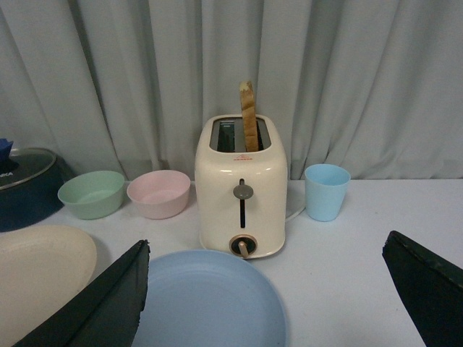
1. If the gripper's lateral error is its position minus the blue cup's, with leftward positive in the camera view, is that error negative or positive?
Positive
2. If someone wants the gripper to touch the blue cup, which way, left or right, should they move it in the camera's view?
Right
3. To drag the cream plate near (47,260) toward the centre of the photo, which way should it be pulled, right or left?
Right
